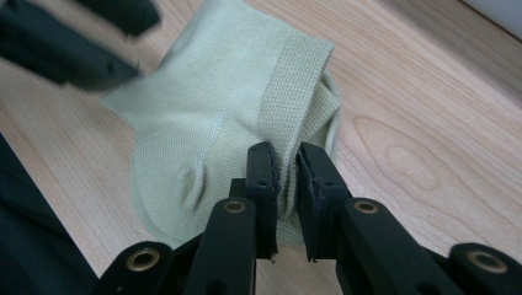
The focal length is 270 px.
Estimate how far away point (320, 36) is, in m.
0.136
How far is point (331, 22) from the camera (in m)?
0.137
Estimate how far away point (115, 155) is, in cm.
13.0
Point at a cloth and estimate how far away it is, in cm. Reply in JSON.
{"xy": [240, 91], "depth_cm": 10.4}
